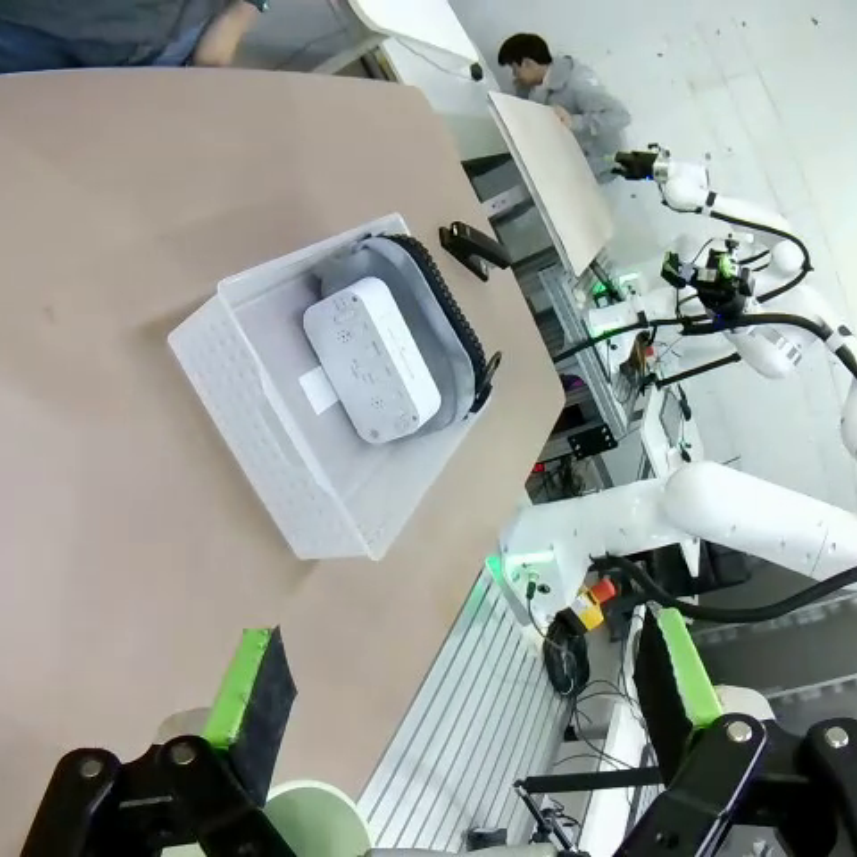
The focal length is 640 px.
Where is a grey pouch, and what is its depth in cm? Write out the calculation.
Pixel: (447, 343)
Endpoints: (356, 244), (470, 412)
Size in the image = √((470 - 356)² + (412 - 244)²) = 203 px
Physical size ≈ 18.4 cm
Depth = focal length × physical size / size in the image = 640 × 18.4 / 203 = 58.0 cm
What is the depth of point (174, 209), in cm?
45.7
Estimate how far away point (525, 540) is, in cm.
104.4
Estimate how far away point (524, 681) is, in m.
1.03
